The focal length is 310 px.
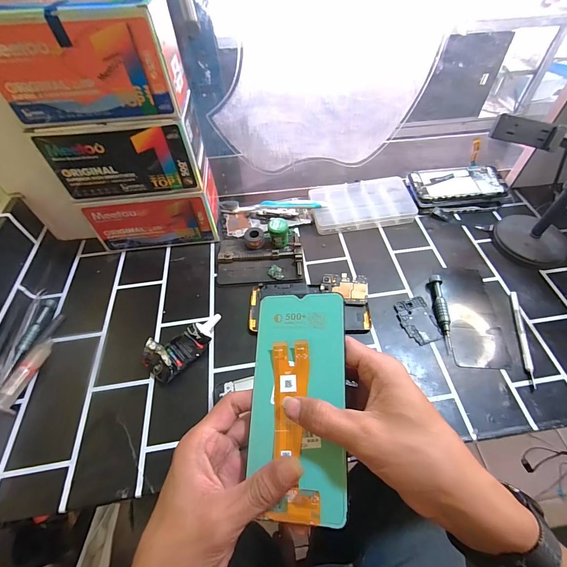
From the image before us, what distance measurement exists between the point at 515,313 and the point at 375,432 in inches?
13.51

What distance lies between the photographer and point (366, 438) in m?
0.18

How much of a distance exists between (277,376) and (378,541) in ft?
1.50

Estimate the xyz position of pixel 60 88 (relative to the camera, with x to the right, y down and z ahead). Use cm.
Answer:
(-23.0, -20.1, 33.3)

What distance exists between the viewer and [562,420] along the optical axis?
32.8 centimetres

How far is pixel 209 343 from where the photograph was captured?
40.2cm

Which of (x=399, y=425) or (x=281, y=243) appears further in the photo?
(x=281, y=243)

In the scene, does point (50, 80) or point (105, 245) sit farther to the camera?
point (105, 245)

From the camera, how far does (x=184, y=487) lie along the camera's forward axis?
19.8cm

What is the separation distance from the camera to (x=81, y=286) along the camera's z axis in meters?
0.47

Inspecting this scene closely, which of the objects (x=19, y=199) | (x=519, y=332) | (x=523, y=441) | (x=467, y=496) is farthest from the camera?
(x=523, y=441)

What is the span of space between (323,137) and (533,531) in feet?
1.66

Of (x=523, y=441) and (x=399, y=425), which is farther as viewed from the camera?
(x=523, y=441)

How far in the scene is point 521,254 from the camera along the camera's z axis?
1.476ft

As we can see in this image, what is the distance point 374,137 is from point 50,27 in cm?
41.6

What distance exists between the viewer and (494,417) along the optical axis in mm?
330

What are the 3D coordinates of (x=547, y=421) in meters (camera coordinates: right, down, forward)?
(0.297, 0.155, 0.328)

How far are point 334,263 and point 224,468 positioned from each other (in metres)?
0.32

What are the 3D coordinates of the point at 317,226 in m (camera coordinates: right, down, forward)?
(0.059, -0.096, 0.515)

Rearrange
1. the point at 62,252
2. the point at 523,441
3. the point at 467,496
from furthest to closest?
the point at 523,441 > the point at 62,252 > the point at 467,496

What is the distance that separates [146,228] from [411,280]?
408mm

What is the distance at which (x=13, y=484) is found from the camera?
1.070 feet

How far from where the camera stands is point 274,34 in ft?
1.30
